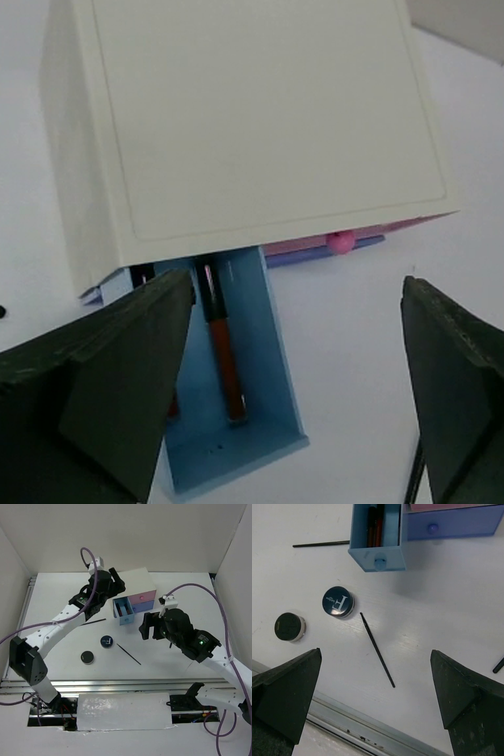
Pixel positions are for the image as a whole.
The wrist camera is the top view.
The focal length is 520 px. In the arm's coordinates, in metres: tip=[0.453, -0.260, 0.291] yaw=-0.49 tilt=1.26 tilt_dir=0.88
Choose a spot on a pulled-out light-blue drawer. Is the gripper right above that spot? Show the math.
Pulled-out light-blue drawer: pixel (237, 450)
Where the gripper would land: (102, 349)
Error right in the picture ≈ 0.049 m
Error up in the picture ≈ -0.059 m
Picture right, in the arm's axes = (cos(yaw), sin(yaw)) = (cos(-0.49), sin(-0.49)) = (0.882, -0.471)
Picture up, in the arm's axes = (-sin(yaw), cos(yaw)) = (0.471, 0.882)
Move = error right × picture right + error up × picture up = 0.049 × (0.882, -0.471) + (-0.059) × (0.471, 0.882) = (0.015, -0.075) m
Target = tip + move = (0.453, -0.260) + (0.015, -0.075) = (0.468, -0.335) m
Distance to move = √(0.015² + (-0.075)²) = 0.076 m
Lined up (within 0.02 m)? 0.076 ≥ 0.02, so no
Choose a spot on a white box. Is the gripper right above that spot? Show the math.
White box: pixel (263, 93)
Where the gripper would land: (102, 349)
Error right in the picture ≈ 0.039 m
Error up in the picture ≈ 0.135 m
Picture right, in the arm's axes = (cos(yaw), sin(yaw)) = (cos(-0.49), sin(-0.49)) = (0.882, -0.471)
Picture up, in the arm's axes = (-sin(yaw), cos(yaw)) = (0.471, 0.882)
Move = error right × picture right + error up × picture up = 0.039 × (0.882, -0.471) + 0.135 × (0.471, 0.882) = (0.098, 0.101) m
Target = tip + move = (0.453, -0.260) + (0.098, 0.101) = (0.551, -0.159) m
Distance to move = √(0.098² + 0.101²) = 0.141 m
Lined up (within 0.02 m)? 0.141 ≥ 0.02, so no
